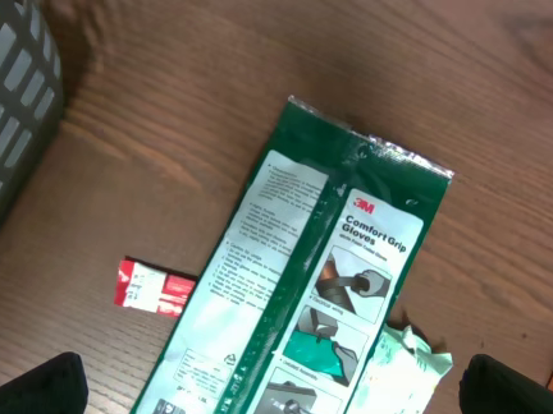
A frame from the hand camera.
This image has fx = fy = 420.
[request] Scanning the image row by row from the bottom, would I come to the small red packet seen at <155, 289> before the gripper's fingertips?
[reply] No.
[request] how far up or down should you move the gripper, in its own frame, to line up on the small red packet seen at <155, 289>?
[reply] It's 10 centimeters down in the gripper's frame.
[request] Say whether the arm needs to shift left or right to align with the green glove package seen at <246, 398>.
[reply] Left for the green glove package seen at <246, 398>.
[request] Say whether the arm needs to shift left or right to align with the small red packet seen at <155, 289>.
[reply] Left for the small red packet seen at <155, 289>.
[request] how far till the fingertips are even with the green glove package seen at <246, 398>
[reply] Approx. 13 centimeters.
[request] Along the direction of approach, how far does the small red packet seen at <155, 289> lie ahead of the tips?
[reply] About 18 centimeters, forward only.
